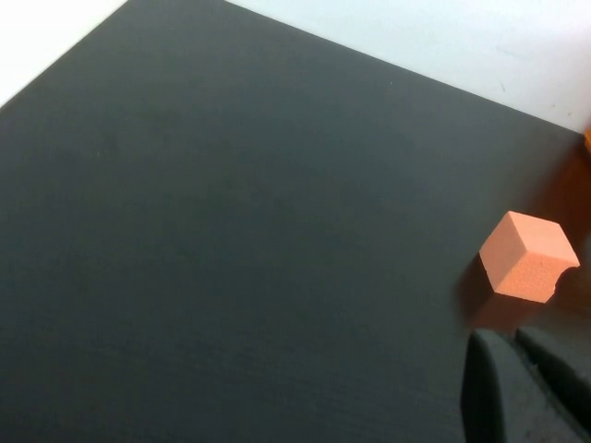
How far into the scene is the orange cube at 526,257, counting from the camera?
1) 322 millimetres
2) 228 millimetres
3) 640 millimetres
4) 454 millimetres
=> 1)
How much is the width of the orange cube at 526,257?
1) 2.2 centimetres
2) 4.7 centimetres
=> 2)
